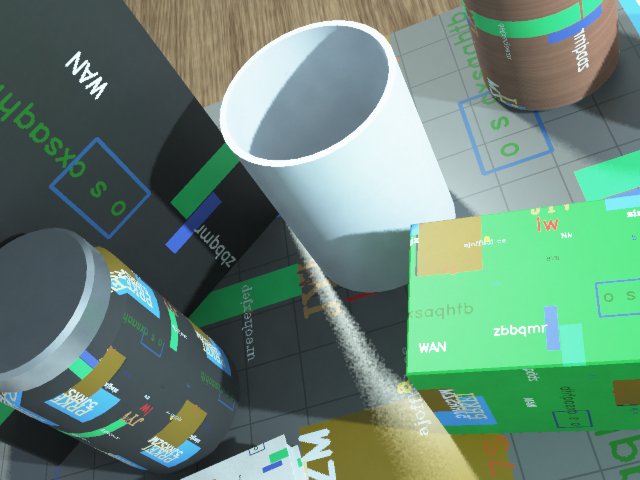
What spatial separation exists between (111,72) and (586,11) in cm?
22.0

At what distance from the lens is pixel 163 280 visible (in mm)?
391

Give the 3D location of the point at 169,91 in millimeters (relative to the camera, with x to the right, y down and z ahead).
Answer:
(-70, -69, 342)

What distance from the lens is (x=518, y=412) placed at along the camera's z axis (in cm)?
29.5

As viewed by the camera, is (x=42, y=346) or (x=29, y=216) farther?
(x=29, y=216)

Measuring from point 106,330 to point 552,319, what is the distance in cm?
16.7

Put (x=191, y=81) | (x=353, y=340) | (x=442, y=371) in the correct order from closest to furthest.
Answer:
(x=442, y=371) → (x=353, y=340) → (x=191, y=81)

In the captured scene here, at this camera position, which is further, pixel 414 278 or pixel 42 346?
pixel 414 278

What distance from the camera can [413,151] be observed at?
323 mm

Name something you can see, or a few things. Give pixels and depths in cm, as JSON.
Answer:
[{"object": "jar", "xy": [108, 356], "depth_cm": 28.6}]

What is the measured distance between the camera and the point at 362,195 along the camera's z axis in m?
0.315

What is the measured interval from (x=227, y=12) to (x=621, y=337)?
6.023 feet

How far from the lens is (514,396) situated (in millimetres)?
280

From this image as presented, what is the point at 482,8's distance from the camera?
13.91 inches

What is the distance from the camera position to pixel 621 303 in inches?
10.06

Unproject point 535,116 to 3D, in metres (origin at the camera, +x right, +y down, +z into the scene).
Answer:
(0.117, -0.067, 0.402)

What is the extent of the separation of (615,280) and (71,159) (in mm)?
227

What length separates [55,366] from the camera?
0.899 ft
